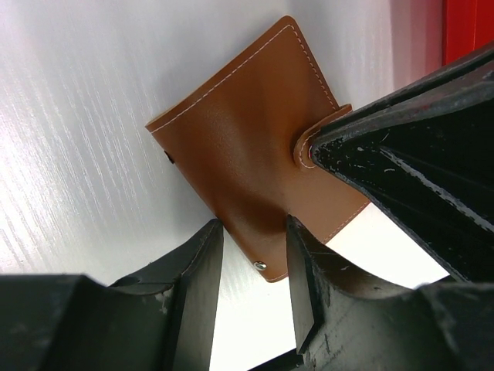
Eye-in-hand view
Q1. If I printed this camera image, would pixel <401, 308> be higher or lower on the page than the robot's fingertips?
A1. lower

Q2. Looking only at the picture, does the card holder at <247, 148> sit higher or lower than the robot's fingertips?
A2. higher

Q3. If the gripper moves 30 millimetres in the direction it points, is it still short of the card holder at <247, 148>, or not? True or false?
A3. false

